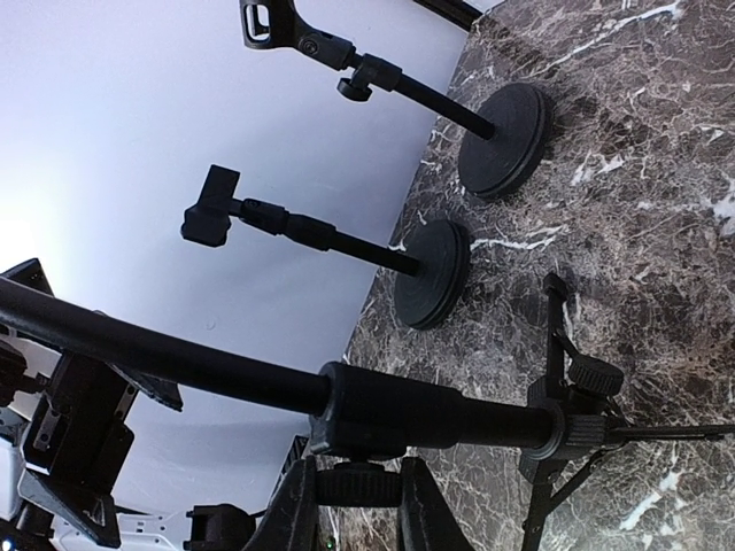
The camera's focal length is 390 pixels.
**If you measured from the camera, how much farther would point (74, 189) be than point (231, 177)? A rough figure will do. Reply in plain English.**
Seen from the camera, point (74, 189) lies further off than point (231, 177) by about 13 cm.

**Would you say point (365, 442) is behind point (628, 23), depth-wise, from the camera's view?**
no

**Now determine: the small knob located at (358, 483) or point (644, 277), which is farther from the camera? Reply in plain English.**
When the small knob located at (358, 483) and point (644, 277) are compared by camera distance, the farther is point (644, 277).

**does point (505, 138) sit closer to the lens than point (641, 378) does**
no

